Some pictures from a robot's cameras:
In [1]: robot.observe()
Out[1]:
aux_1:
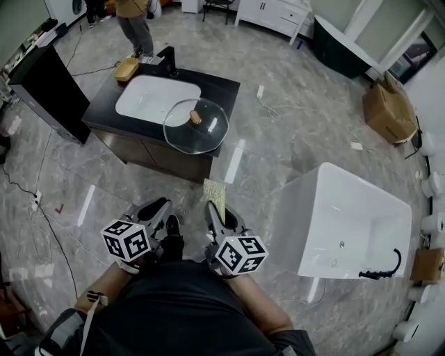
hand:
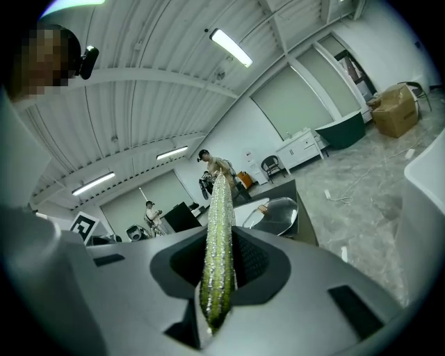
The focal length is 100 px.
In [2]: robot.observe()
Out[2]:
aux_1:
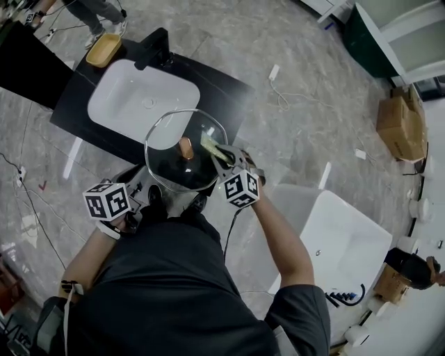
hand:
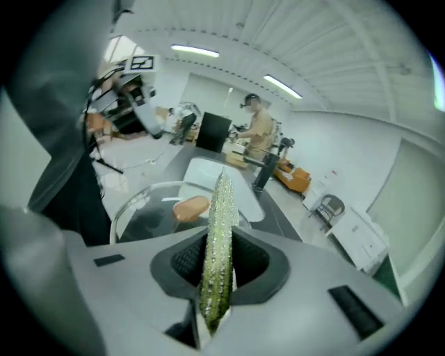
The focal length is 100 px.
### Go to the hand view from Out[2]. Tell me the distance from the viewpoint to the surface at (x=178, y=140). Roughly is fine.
Close to 10 feet.

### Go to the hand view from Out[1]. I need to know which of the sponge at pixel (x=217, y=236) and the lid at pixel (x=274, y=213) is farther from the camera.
The lid lies farther out.

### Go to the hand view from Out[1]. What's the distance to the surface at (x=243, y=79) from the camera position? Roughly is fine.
I'd say 8 feet.

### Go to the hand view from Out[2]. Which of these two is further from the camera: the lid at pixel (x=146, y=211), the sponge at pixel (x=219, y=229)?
That would be the lid.

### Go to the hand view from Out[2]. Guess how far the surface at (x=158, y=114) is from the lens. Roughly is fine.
Depth: 11 feet.

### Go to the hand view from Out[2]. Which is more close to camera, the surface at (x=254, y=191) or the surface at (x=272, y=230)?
Looks like the surface at (x=272, y=230).

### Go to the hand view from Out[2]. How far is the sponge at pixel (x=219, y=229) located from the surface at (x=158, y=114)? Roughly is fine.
That's roughly 16 feet.

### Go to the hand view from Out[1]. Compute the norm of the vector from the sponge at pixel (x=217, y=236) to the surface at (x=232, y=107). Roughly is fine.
They're about 13 feet apart.

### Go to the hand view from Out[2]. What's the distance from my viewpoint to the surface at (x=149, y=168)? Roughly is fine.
I'd estimate 5 feet.

